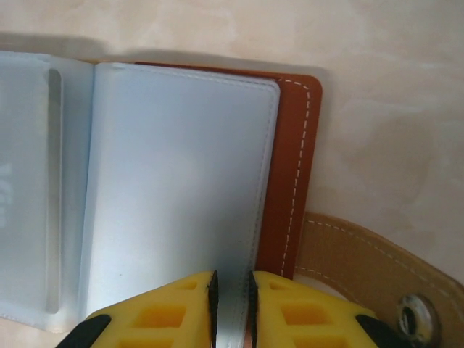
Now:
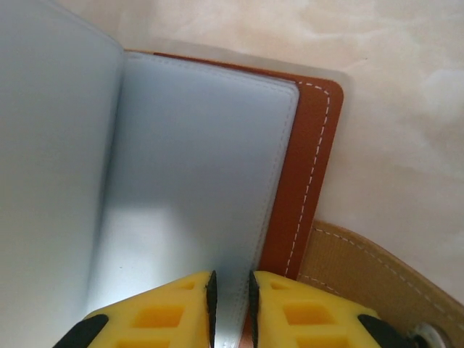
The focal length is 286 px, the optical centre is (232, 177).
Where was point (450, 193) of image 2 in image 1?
[365, 211]
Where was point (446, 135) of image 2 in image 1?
[360, 159]
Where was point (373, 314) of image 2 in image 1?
on the gripper
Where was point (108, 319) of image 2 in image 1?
on the gripper
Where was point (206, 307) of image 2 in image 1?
on the gripper
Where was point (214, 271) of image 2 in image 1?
moved
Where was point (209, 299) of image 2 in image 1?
on the gripper
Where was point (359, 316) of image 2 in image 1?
on the gripper
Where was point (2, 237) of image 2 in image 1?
out of view
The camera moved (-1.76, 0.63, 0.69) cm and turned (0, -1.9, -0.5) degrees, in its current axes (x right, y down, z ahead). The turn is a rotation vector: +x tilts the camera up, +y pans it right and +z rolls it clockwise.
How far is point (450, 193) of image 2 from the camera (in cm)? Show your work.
Match in image 1: (365, 211)
Lens distortion: small
Corrected for the turn = (365, 211) rotated by (0, 1.9, 0.5) degrees = (376, 213)
Disparity in x = 376 - 450 = -74 px
Pixels from centre = 376 - 232 = 144 px
Depth = (focal length * move right - pixels from centre * move ahead) / disparity = (286 * (-1.76) - 144 * 0.69) / (-74) = (-503.36 - 99.36) / (-74) = -602.72 / (-74) = 8.1 cm
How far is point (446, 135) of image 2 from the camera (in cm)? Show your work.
Match in image 1: (360, 159)
Lens distortion: small
Corrected for the turn = (360, 159) rotated by (0, 1.9, 0.5) degrees = (372, 160)
Disparity in x = 372 - 446 = -74 px
Pixels from centre = 372 - 232 = 140 px
Depth = (focal length * move right - pixels from centre * move ahead) / disparity = (286 * (-1.76) - 140 * 0.69) / (-74) = (-503.36 - 96.6) / (-74) = -599.96 / (-74) = 8.1 cm
